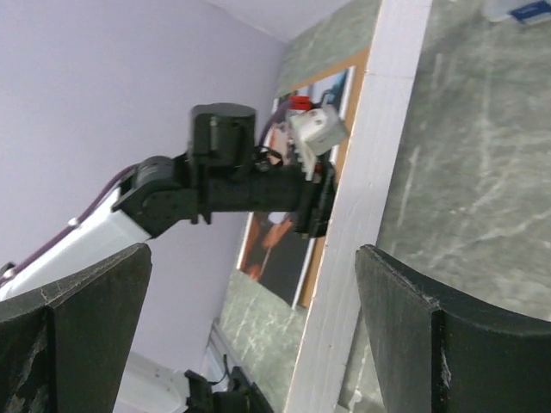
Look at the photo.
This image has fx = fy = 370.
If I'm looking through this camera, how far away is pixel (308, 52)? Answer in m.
0.781
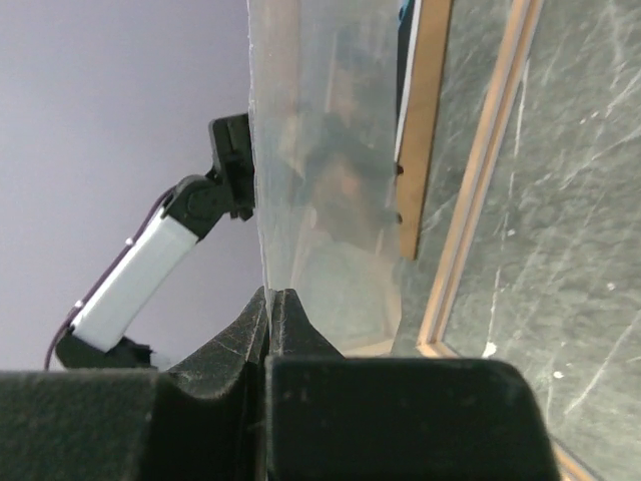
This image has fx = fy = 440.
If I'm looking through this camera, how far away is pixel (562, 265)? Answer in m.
0.406
